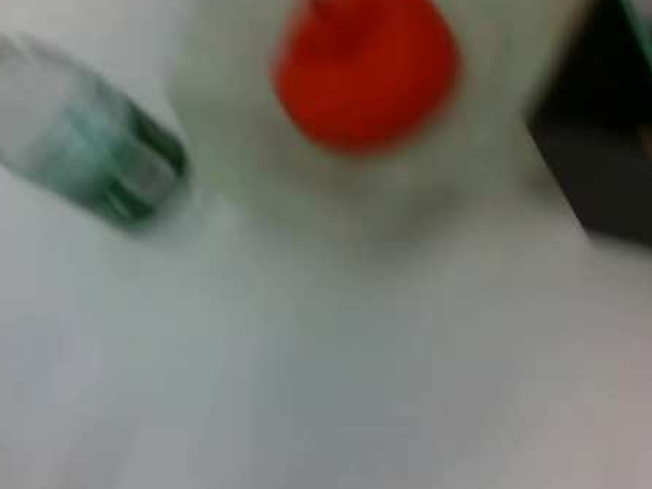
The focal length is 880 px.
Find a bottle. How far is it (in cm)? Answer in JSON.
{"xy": [38, 110], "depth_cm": 37.3}
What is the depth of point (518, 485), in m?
0.341
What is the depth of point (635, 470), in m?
0.324
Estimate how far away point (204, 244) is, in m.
0.463
